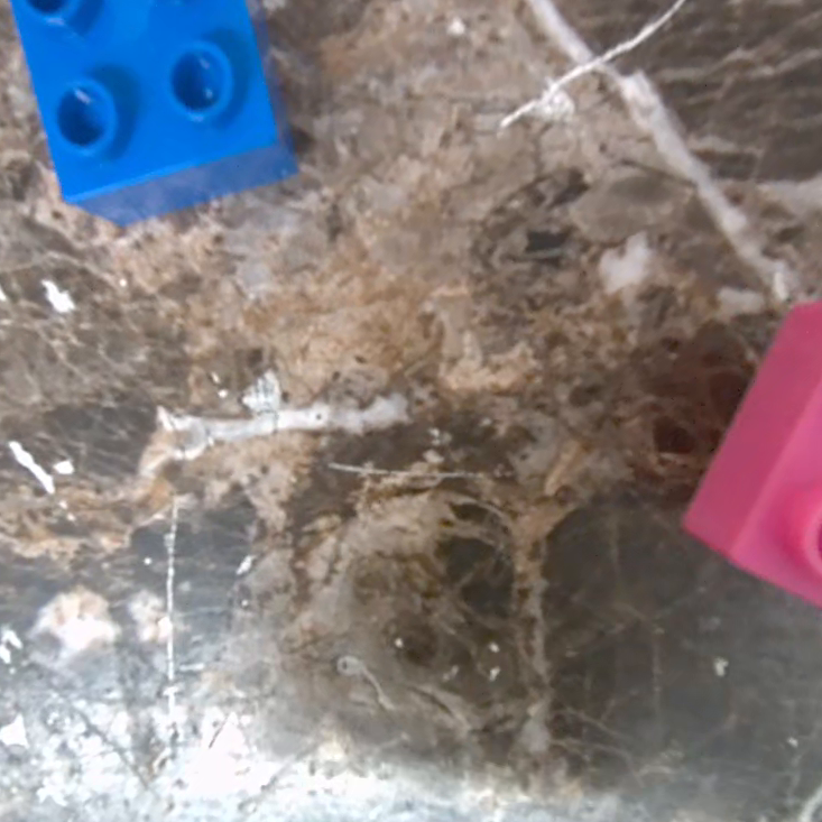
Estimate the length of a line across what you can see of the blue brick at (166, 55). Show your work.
Physical size ≈ 3.2 cm
Edges: (34, 91), (260, 30)
Size in pixels = √((260 - 34)² + (91 - 30)²) = 234 px
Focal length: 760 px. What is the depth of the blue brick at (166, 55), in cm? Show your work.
Distance = focal length · physical size / size in pixels = 760 · 3.2 / 234 = 10.4 cm
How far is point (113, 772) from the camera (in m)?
0.137
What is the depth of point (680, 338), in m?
0.120
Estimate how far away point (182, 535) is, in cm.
13.0
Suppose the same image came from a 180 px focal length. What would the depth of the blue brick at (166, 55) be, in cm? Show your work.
Distance = focal length · physical size / size in pixels = 180 · 3.2 / 234 = 2.5 cm
